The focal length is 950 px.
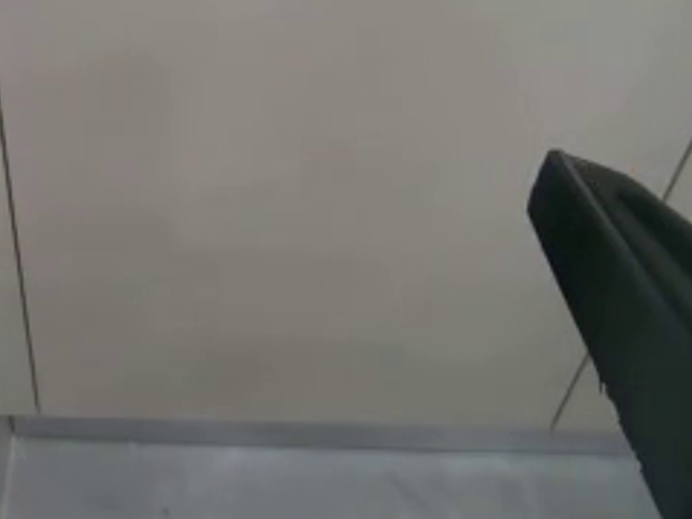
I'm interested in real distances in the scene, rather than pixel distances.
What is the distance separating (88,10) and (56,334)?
272 millimetres

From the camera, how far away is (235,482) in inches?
32.50

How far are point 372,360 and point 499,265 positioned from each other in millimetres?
123

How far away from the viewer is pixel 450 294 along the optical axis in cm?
66.6

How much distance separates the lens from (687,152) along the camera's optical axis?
0.598m

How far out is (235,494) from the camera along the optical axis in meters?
0.819

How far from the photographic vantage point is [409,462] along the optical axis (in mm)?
870

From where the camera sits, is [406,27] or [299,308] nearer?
[406,27]

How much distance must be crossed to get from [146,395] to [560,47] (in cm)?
38.6

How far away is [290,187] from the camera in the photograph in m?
0.572

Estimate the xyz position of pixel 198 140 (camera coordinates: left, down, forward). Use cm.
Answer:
(8.5, -6.8, 53.3)

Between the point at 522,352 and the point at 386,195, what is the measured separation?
7.78 inches

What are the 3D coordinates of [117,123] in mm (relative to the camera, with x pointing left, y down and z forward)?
(128, -76, 512)

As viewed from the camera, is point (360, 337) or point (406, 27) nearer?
point (406, 27)

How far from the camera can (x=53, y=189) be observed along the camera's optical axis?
1.774 feet

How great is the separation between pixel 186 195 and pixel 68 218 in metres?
0.076

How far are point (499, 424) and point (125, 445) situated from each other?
0.314 meters

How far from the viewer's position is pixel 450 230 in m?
0.620

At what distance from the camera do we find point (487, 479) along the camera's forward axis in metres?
0.875

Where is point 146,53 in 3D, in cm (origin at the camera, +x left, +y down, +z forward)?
(10.5, -10.8, 48.3)
